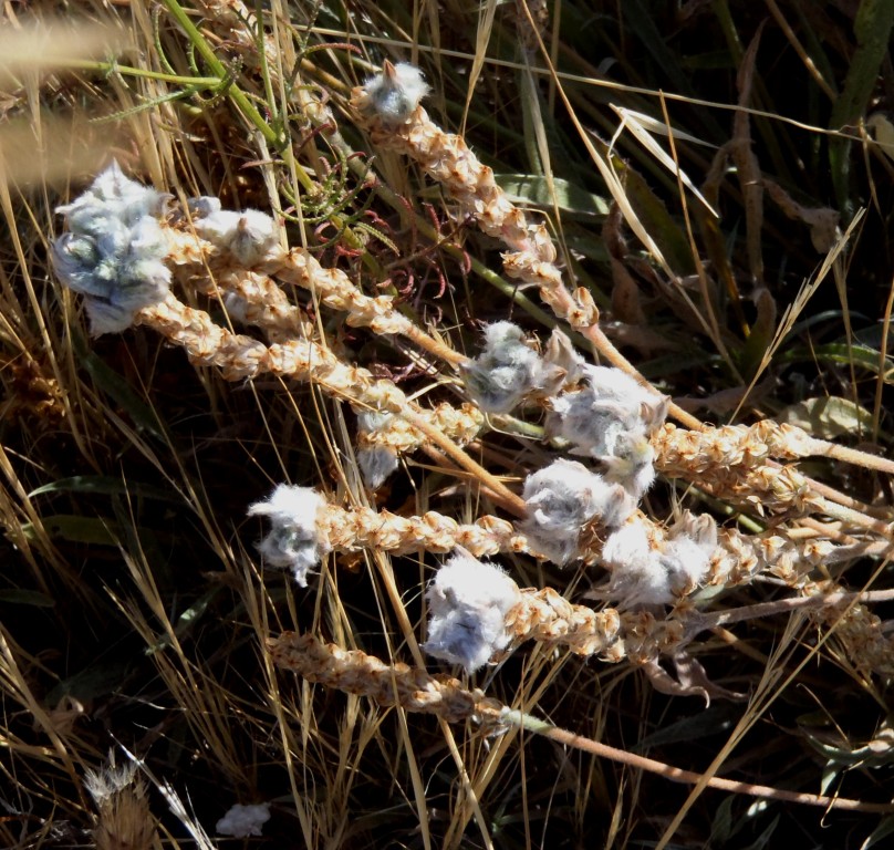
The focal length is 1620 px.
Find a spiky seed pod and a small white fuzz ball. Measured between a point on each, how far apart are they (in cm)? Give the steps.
Spiky seed pod: at (478, 203), depth ≈ 29.1 cm
Small white fuzz ball: at (113, 249), depth ≈ 27.0 cm
Difference across the image ≈ 6.2 cm
Depth difference = 29.1 - 27.0 = 2.1 cm
Distance = √(difference across the image² + depth difference²) = √(6.2² + 2.1²) = 6.5 cm
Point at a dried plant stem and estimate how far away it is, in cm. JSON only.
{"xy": [309, 370], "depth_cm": 29.2}
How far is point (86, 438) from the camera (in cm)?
39.5
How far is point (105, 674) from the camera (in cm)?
39.3
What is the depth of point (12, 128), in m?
0.366
